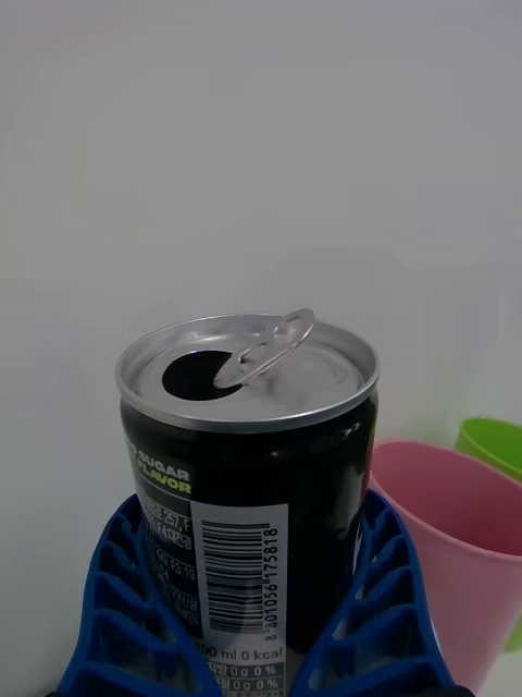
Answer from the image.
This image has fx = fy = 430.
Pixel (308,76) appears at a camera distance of 30.2 centimeters.
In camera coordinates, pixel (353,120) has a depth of 33.3 centimeters.
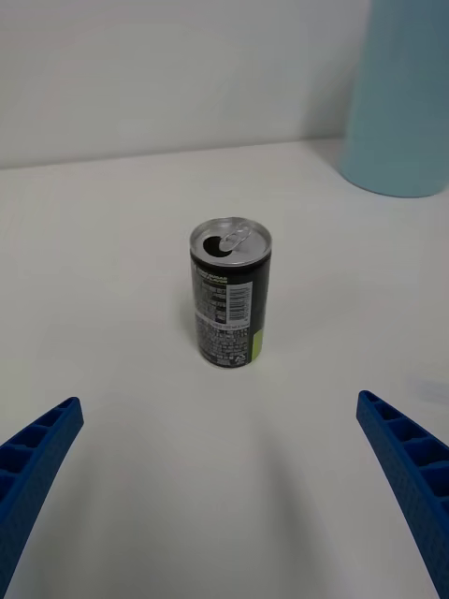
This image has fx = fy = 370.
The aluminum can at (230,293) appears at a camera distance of 22.7 centimeters.
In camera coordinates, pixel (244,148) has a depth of 60.1 centimeters.
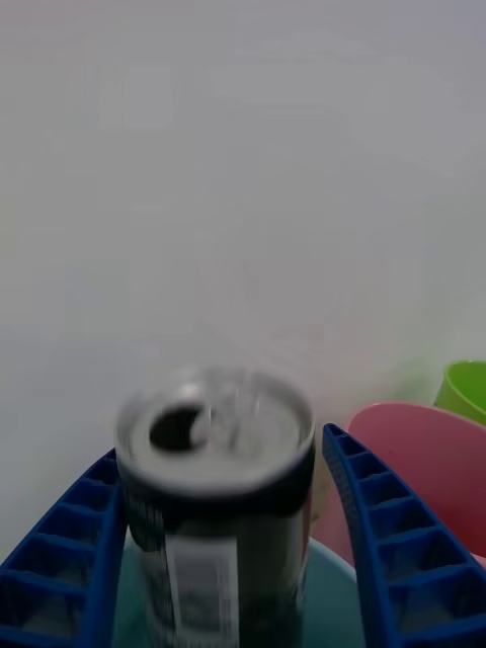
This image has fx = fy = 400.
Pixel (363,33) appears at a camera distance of 24.7 centimeters.
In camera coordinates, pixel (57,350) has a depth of 21.4 centimeters.
